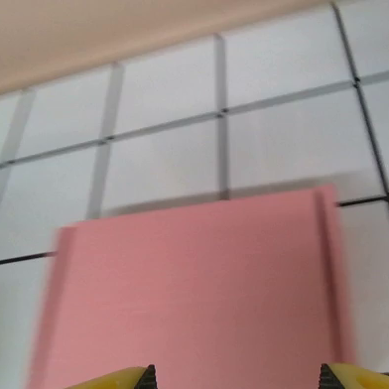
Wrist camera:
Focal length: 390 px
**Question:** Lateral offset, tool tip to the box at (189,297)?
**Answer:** Roughly 2.1 cm left.

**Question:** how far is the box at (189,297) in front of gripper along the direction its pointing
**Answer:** Something like 8.8 cm.

